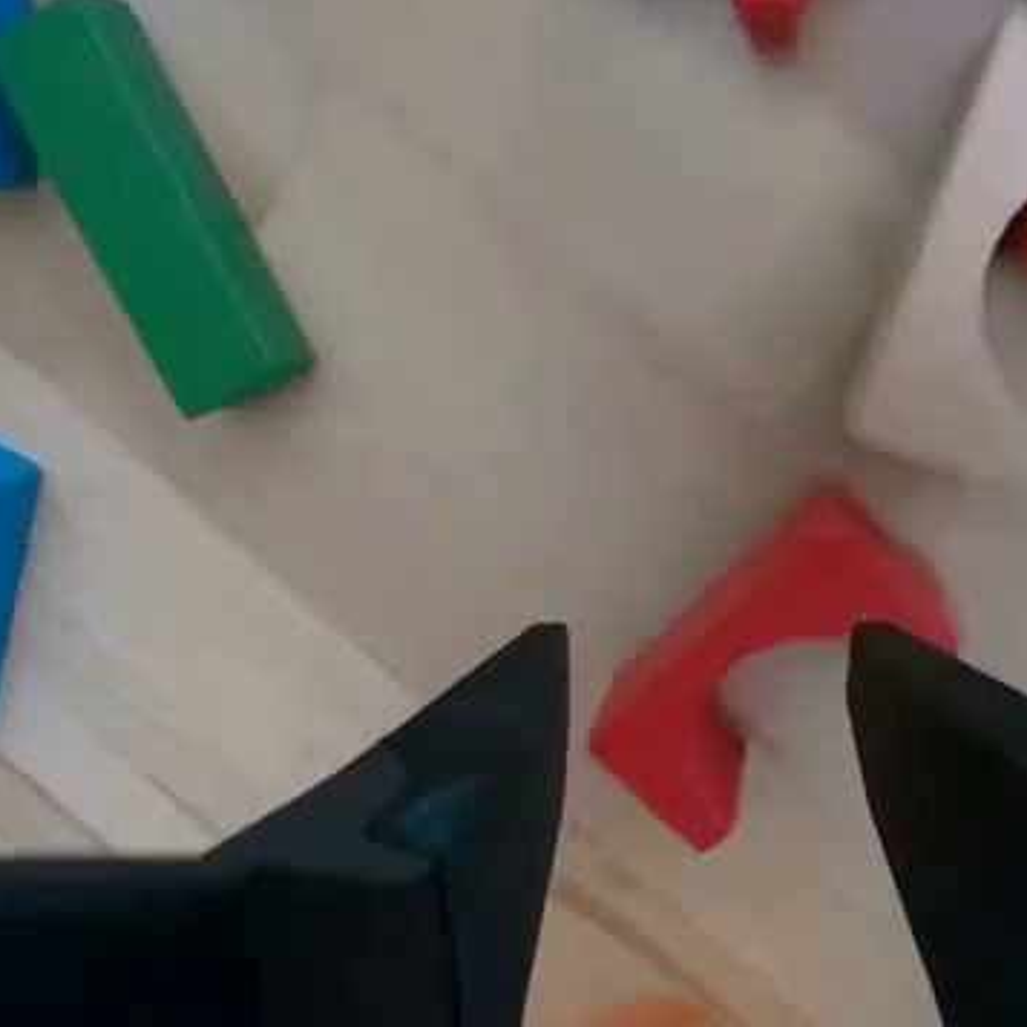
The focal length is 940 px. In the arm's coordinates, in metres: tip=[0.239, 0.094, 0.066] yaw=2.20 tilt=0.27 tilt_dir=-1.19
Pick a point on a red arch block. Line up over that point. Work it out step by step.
Red arch block: at (829, 576)
Spot straight below the gripper: (771, 543)
Offset right in the image ~ 0.010 m
Offset up in the image ~ -0.002 m
Image right, in the arm's axes = (cos(yaw), sin(yaw)) = (cos(2.20), sin(2.20)) = (-0.589, 0.808)
Image up, in the arm's axes = (-sin(yaw), cos(yaw)) = (-0.808, -0.589)
Move = offset right * image right + offset up * image up = 0.010 * (-0.589, 0.808) + (-0.002) * (-0.808, -0.589) = (-0.004, 0.009) m
New position = tip + move = (0.239, 0.094) + (-0.004, 0.009) = (0.235, 0.103) m
Distance to move = sqrt((-0.004)**2 + 0.009**2) = 0.010 m
Lined up already (within 0.02 m)? 0.010 < 0.02, so yes
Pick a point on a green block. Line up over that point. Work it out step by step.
Green block: at (81, 79)
Spot straight below the gripper: (771, 543)
Offset right in the image ~ -0.125 m
Offset up in the image ~ 0.075 m
Image right, in the arm's axes = (cos(yaw), sin(yaw)) = (cos(2.20), sin(2.20)) = (-0.589, 0.808)
Image up, in the arm's axes = (-sin(yaw), cos(yaw)) = (-0.808, -0.589)
Move = offset right * image right + offset up * image up = -0.125 * (-0.589, 0.808) + 0.075 * (-0.808, -0.589) = (0.013, -0.145) m
New position = tip + move = (0.239, 0.094) + (0.013, -0.145) = (0.252, -0.051) m
Distance to move = sqrt(0.013**2 + (-0.145)**2) = 0.146 m
Lined up already (within 0.02 m)? 0.146 >= 0.02, so no
